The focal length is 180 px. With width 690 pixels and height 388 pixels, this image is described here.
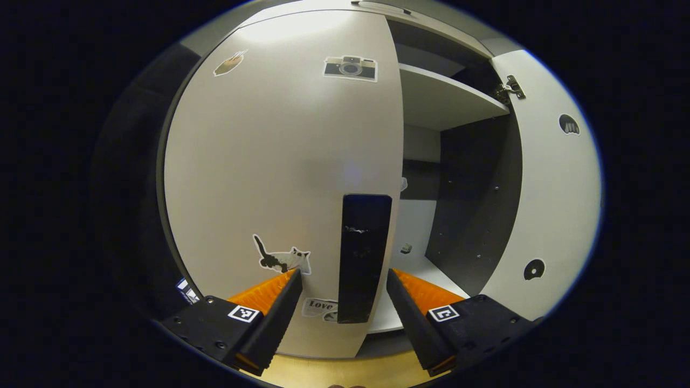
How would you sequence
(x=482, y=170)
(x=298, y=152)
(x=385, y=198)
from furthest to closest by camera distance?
1. (x=482, y=170)
2. (x=298, y=152)
3. (x=385, y=198)

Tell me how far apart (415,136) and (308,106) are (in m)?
0.399

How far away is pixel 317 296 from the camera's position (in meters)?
0.152

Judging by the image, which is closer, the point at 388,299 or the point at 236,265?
the point at 236,265

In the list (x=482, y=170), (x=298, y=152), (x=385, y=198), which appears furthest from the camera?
(x=482, y=170)

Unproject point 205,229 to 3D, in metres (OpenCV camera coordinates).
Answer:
(-0.138, 0.036, 0.127)

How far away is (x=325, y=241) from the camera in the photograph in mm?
140

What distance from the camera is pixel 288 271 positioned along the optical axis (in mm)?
136

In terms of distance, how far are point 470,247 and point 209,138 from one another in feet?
1.596

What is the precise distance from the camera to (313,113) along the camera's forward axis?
0.398 feet

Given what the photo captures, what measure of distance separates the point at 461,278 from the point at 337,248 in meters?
0.373

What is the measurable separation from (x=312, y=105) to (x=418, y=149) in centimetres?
39.9

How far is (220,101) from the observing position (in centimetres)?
10.8

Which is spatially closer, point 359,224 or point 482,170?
point 359,224

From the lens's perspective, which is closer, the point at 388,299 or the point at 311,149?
the point at 311,149

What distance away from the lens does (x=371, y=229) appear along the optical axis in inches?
4.03

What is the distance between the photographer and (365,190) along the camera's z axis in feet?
0.441

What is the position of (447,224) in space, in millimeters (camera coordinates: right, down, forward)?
(280, 84, 405)

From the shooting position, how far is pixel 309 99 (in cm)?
11.9

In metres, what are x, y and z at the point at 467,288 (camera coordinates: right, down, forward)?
(0.285, 0.241, 0.268)

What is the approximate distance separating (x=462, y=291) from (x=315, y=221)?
0.412 m

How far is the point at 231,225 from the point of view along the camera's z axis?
130 millimetres

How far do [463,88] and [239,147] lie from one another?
301 mm
